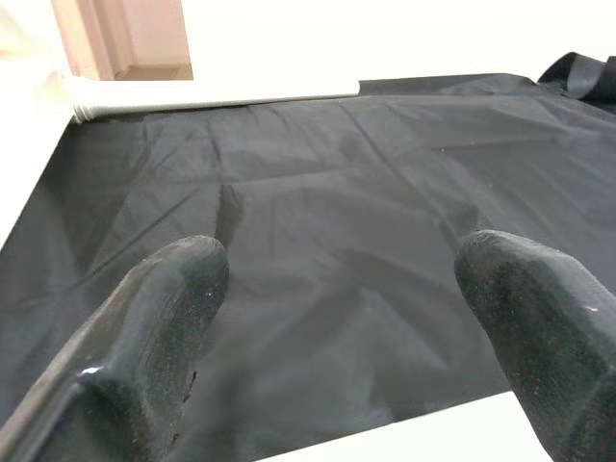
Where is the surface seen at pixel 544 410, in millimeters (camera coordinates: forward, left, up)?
(69, -42, -32)

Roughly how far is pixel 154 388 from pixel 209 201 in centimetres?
29.1

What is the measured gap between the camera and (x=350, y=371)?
0.707 ft

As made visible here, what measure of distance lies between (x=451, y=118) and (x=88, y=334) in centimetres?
53.2

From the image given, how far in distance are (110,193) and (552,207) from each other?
401 millimetres

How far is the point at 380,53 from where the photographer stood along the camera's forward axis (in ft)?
1.887

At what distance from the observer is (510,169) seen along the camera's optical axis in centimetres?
41.2

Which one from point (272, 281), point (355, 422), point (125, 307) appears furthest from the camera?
point (272, 281)

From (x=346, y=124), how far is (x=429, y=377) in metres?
0.350

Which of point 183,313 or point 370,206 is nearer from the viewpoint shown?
point 183,313

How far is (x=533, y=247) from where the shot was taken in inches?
3.09

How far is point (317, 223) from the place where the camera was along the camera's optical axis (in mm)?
320

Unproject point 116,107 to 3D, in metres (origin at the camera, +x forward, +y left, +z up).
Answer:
(0.450, 0.225, 0.141)

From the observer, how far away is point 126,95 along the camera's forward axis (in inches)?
18.07

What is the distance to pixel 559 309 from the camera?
6.4 centimetres

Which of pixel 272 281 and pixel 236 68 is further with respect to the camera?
pixel 236 68

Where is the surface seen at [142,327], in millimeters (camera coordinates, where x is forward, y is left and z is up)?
(62, 27, -16)

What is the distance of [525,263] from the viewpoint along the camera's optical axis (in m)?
0.075

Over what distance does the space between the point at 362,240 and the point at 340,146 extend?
16.7cm

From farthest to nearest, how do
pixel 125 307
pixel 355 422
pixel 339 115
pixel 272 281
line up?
1. pixel 339 115
2. pixel 272 281
3. pixel 355 422
4. pixel 125 307

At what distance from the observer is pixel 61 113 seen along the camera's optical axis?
0.399 m

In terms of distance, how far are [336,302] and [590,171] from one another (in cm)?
34.2

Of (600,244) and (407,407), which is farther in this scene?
(600,244)
